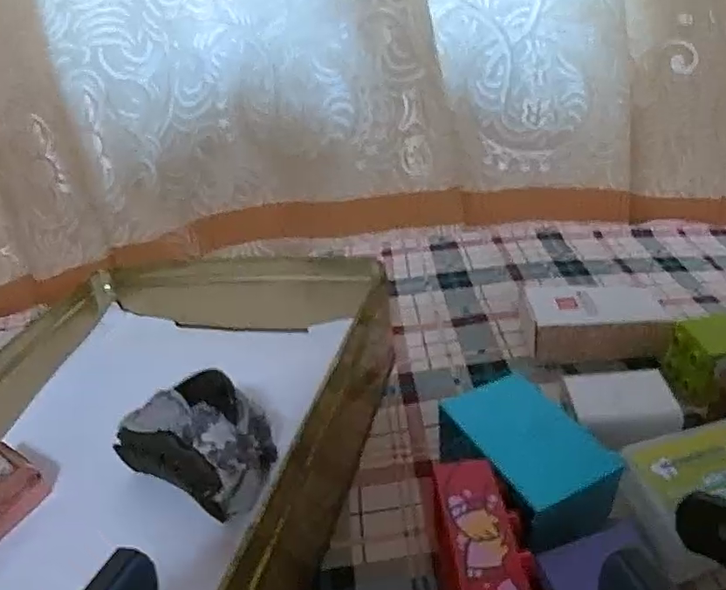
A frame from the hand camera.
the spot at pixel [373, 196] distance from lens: 41 centimeters
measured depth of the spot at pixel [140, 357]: 29 centimeters
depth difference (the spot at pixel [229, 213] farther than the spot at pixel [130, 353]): 13 centimeters
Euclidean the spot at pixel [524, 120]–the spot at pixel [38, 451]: 39 centimeters
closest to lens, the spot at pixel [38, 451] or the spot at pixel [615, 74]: The spot at pixel [38, 451]
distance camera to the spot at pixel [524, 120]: 38 centimeters
